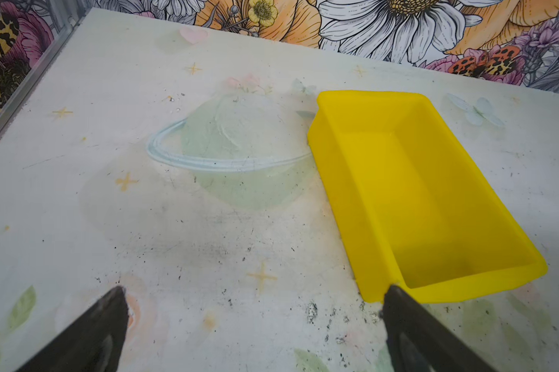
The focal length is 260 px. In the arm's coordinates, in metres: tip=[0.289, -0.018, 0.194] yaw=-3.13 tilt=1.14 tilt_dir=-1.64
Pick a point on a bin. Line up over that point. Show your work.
Bin: pixel (417, 192)
Going straight down, the gripper lands at: (220, 347)
Gap right in the picture ≈ 0.270 m
Gap up in the picture ≈ 0.174 m
Picture right, in the arm's axes = (cos(yaw), sin(yaw)) = (cos(-3.13), sin(-3.13)) = (-1.000, -0.012)
Picture up, in the arm's axes = (-sin(yaw), cos(yaw)) = (0.012, -1.000)
Move = gap right * picture right + gap up * picture up = 0.270 * (-1.000, -0.012) + 0.174 * (0.012, -1.000) = (-0.268, -0.177) m
New position = tip + move = (0.289, -0.018) + (-0.268, -0.177) = (0.021, -0.195) m
Distance to move = sqrt((-0.268)^2 + (-0.177)^2) = 0.321 m
Lined up already (within 0.02 m)? 0.321 >= 0.02, so no
